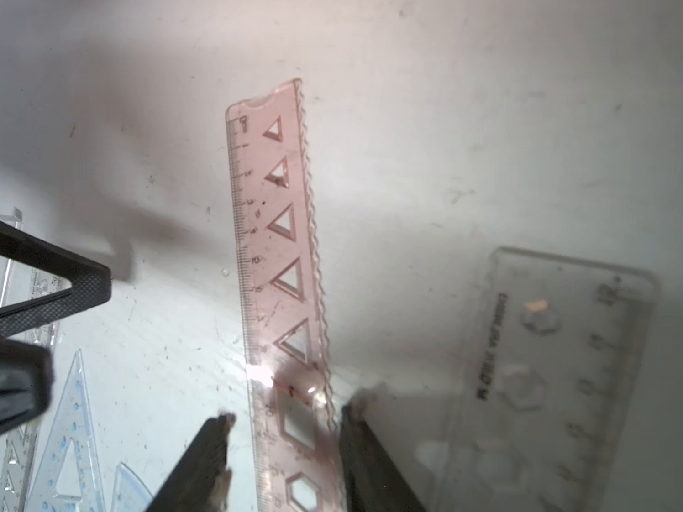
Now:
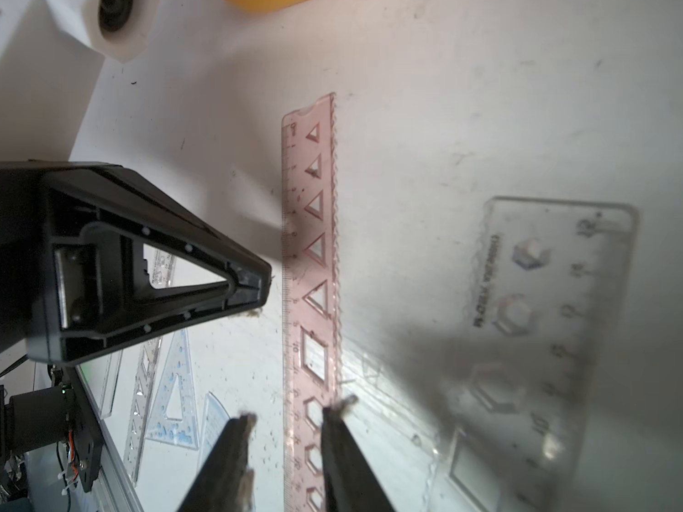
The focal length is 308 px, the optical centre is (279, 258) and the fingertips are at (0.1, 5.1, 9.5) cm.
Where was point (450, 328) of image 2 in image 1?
[448, 398]
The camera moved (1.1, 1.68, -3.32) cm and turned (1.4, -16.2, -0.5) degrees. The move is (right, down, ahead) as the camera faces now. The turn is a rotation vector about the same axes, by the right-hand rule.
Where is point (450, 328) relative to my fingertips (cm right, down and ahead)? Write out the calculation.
Match in image 1: (448, 398)
Lens distortion: small
With the camera's turn undone = (448, 398) rotated by (-1.4, 16.2, 0.5) degrees = (588, 445)
Parallax in x = 588 − 450 = 138 px
Pixels from centre = 588 − 279 = 309 px
Depth = (focal length × move right − pixels from centre × move ahead) ÷ parallax = (308 × 1.1 − 309 × (-3.32)) ÷ 138 = (338.8 − (-1025.88)) ÷ 138 = 1364.68 ÷ 138 = 9.9 cm
Right of the camera ≈ 5.5 cm
Down from the camera ≈ 2.1 cm
From the fingertips = (right, down, depth) − fingertips = (5.5, 2.1, 9.9) − (0.1, 5.1, 9.5) = (5.4, -3.0, 0.4) cm
If I closed now, would that point be between the fingertips? no
